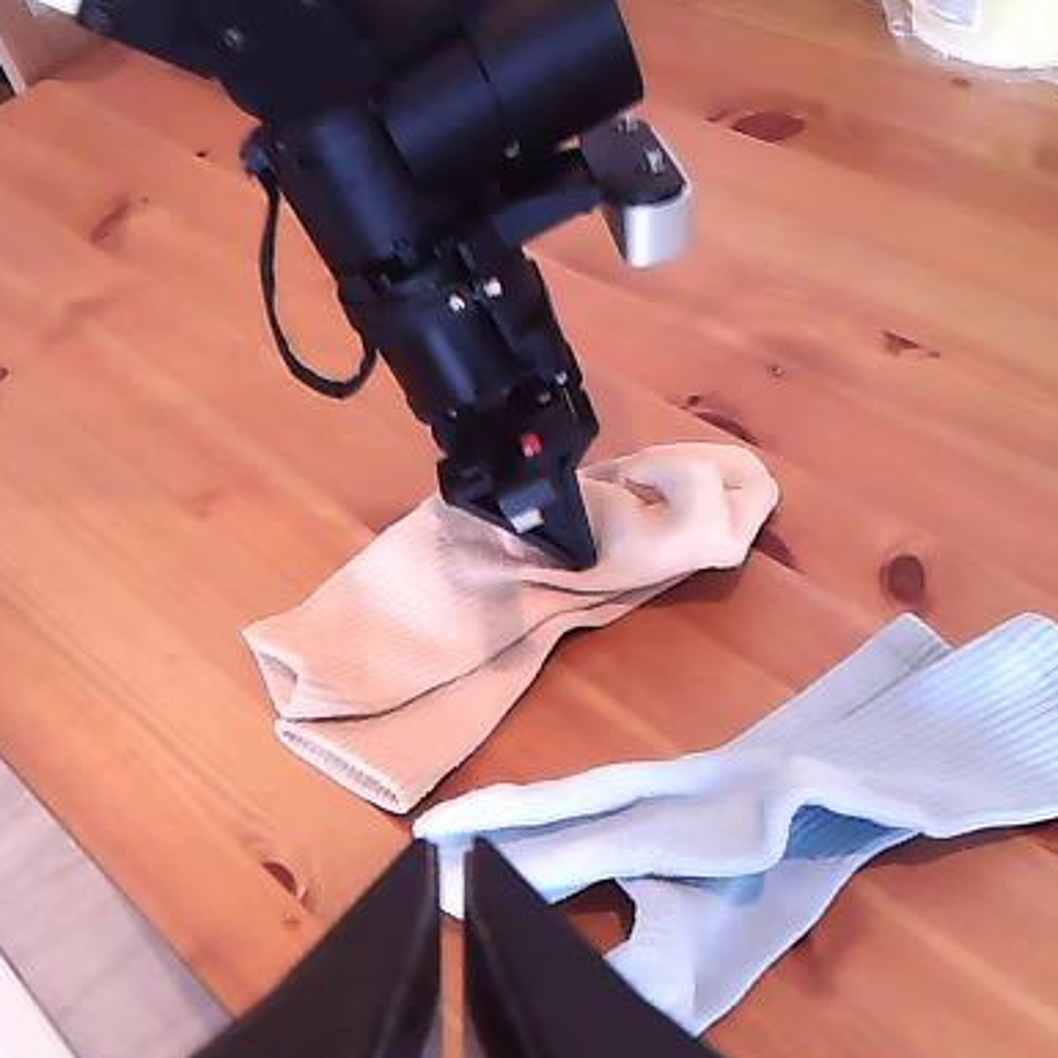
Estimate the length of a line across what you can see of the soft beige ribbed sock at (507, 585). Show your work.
Physical size: about 21.2 cm
Opposite edges: (291, 746), (699, 443)
Apparent size = sqrt((699 - 291)^2 + (746 - 443)^2) = 508 px
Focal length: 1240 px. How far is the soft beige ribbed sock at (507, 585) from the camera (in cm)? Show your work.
Depth = focal length * physical size / apparent size = 1240 * 21.2 / 508 = 51.7 cm
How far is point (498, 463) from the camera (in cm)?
42.8
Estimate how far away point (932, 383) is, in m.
0.546
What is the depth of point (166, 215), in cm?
73.0
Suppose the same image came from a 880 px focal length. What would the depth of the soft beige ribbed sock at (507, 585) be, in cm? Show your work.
Depth = focal length * physical size / apparent size = 880 * 21.2 / 508 = 36.7 cm
